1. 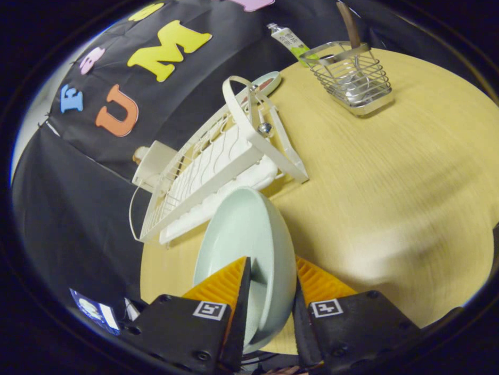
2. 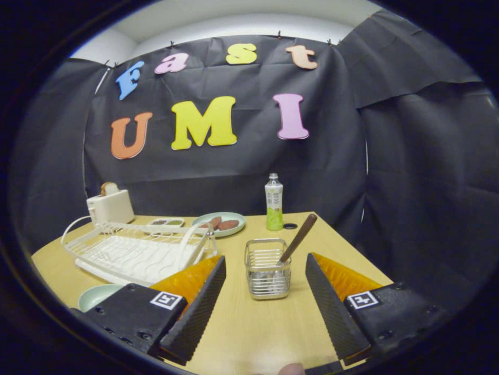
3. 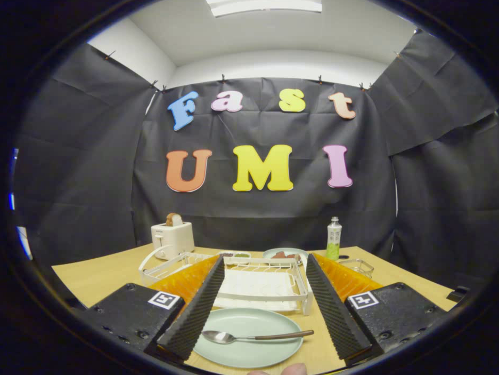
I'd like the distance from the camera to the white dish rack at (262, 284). 40.8 centimeters.
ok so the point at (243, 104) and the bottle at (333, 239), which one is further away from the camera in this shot The point at (243, 104).
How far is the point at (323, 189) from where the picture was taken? 93.4 centimeters.
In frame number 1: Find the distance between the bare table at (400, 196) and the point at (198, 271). 25.1 centimeters.
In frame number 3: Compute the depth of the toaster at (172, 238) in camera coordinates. 60.6 centimeters.
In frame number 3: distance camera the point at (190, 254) 53.2 centimeters.
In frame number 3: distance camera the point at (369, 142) 92.0 centimeters.
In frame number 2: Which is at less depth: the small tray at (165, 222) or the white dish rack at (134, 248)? The white dish rack.
